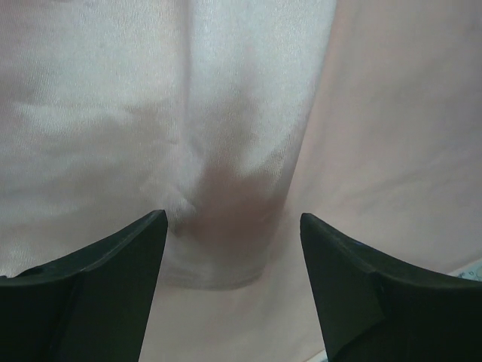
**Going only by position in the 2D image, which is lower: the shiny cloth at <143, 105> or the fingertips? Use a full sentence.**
In the 2D image, the fingertips appear lower than the shiny cloth at <143, 105>.

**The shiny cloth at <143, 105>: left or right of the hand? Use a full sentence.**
The shiny cloth at <143, 105> is positioned to the gripper's left.

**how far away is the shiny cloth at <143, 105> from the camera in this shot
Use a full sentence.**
The z-distance from the camera to the shiny cloth at <143, 105> is 5.6 inches.

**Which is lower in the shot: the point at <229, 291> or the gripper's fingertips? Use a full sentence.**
In the shot, the point at <229, 291> appears lower than the gripper's fingertips.

